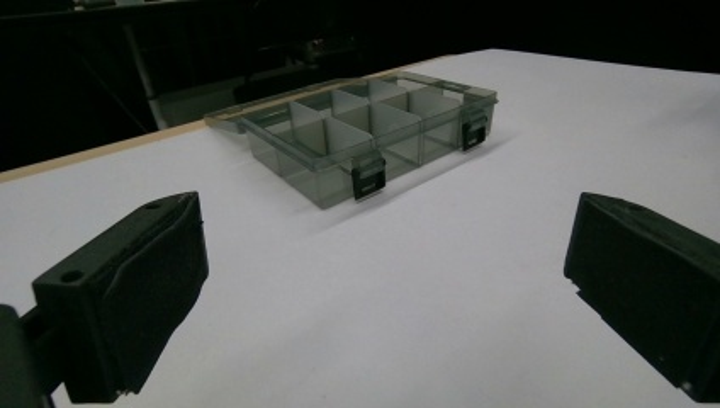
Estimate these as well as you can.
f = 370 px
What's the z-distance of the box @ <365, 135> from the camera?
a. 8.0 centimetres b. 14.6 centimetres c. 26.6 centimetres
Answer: c. 26.6 centimetres
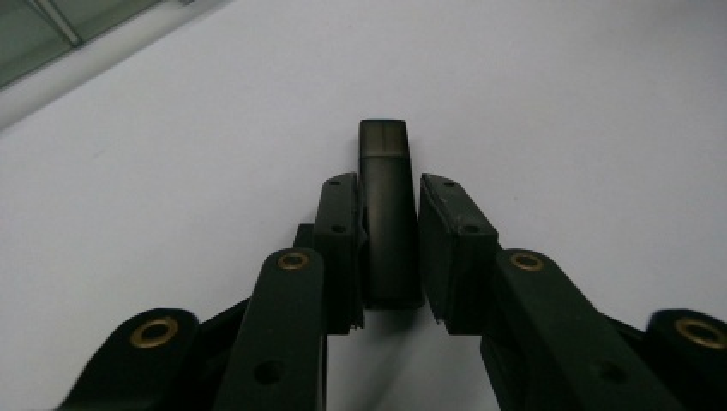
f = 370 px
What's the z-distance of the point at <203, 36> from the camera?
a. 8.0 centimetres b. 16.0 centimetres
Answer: b. 16.0 centimetres
